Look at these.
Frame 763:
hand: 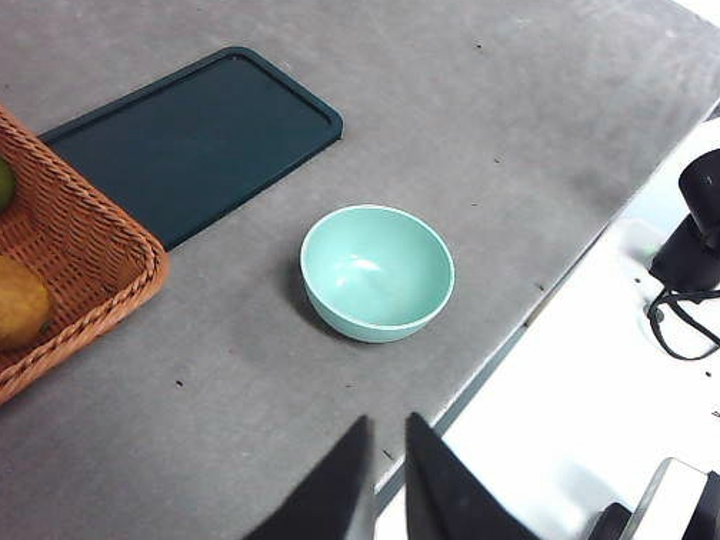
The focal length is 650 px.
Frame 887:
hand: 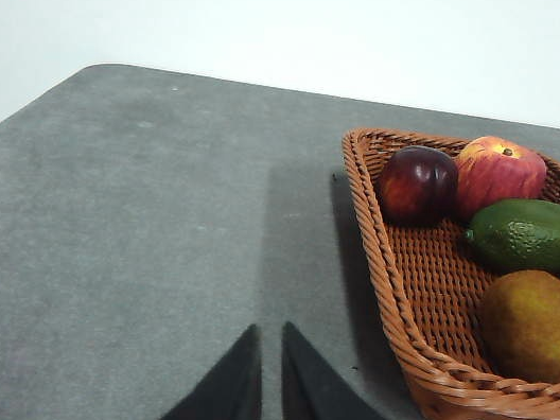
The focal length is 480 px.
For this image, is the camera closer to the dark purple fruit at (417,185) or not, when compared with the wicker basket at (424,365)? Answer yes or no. no
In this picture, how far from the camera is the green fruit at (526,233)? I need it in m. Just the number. 0.332
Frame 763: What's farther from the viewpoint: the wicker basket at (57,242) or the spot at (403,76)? spot at (403,76)
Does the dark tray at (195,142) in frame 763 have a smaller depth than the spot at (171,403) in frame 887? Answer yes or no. no
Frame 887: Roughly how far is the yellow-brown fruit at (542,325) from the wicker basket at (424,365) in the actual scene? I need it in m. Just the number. 0.090
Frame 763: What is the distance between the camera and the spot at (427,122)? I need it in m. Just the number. 0.695
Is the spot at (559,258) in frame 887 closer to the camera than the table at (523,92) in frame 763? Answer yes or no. yes
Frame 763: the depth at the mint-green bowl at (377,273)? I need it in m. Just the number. 0.559
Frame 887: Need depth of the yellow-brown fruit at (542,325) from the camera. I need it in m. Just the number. 0.249
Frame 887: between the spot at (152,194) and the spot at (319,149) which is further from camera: spot at (319,149)
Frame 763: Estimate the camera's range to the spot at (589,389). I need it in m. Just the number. 0.526
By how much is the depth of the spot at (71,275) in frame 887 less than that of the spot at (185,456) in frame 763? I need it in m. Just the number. 0.139
